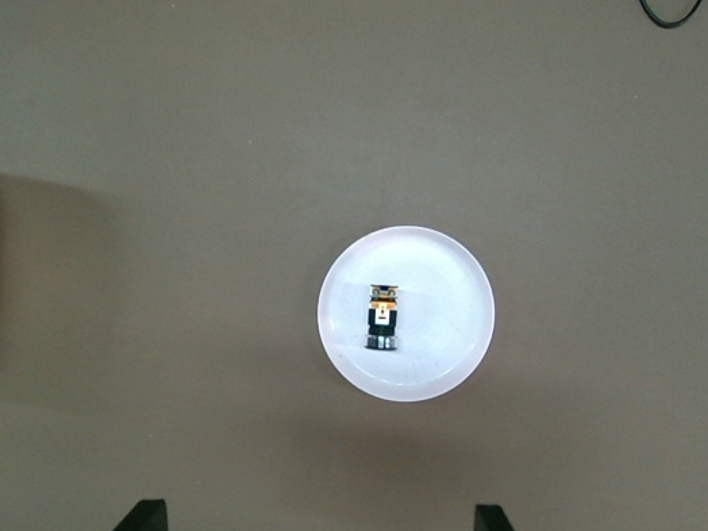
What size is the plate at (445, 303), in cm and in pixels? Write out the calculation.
Actual size: about 18.3 cm
Edges: (318, 313), (493, 313)
Size in pixels = 493 - 318 = 175 px
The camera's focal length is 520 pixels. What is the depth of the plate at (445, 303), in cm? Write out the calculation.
Depth = focal length * actual size / size in pixels = 520 * 18.3 / 175 = 54.4 cm
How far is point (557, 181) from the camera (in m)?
0.53
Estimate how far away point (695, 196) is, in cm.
52.5
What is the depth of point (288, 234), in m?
0.56
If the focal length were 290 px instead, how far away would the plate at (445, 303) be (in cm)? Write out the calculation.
Depth = focal length * actual size / size in pixels = 290 * 18.3 / 175 = 30.3 cm
